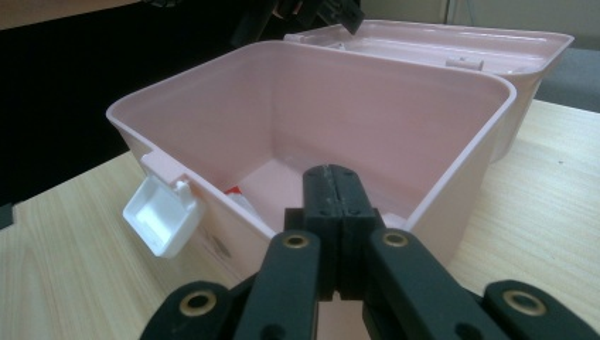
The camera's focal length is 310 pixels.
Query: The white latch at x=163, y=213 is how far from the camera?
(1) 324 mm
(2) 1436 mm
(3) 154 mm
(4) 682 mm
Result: 3
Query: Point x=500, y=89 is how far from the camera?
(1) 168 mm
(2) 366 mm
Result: 1
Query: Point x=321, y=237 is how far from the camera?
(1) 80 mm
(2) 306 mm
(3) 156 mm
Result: 1
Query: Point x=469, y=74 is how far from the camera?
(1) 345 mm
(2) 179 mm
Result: 2
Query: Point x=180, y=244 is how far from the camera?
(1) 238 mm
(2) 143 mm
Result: 2
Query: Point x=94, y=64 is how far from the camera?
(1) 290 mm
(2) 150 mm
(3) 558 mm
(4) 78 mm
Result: 3
